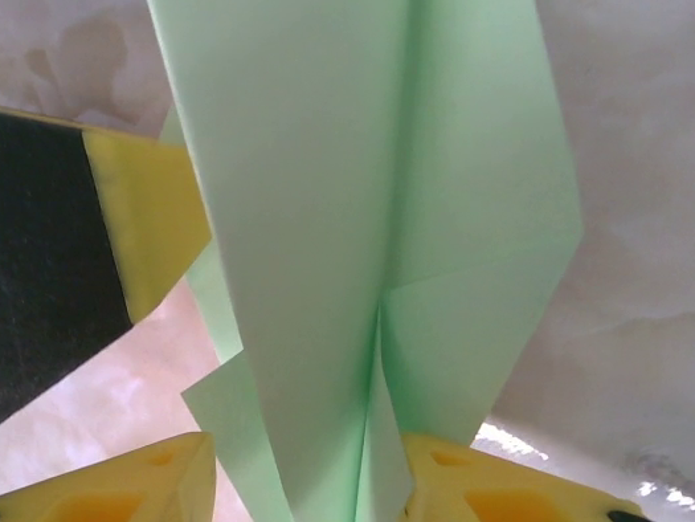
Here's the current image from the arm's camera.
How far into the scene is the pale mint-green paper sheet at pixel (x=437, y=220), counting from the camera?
Approx. 9.9 cm.
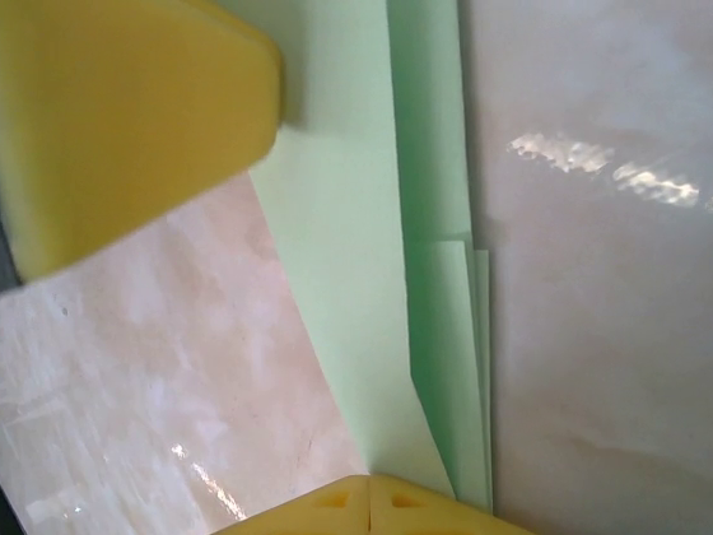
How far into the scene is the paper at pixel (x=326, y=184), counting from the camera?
Approx. 7.9 cm.
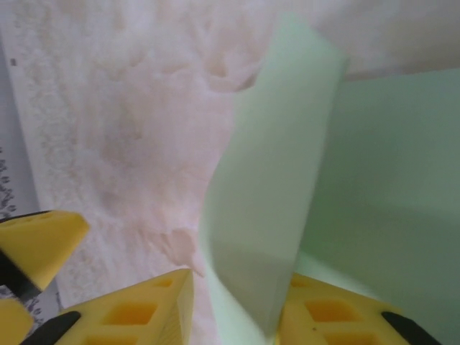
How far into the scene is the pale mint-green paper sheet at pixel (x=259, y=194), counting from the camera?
Approx. 8.8 cm.
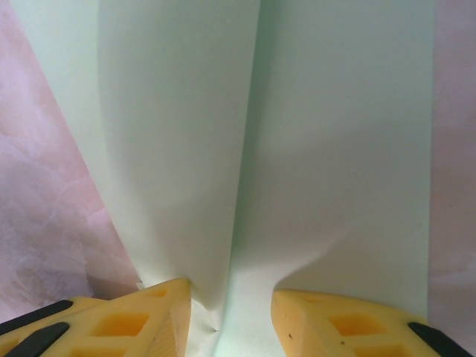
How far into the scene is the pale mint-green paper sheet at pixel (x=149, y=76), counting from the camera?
Approx. 6.5 cm.
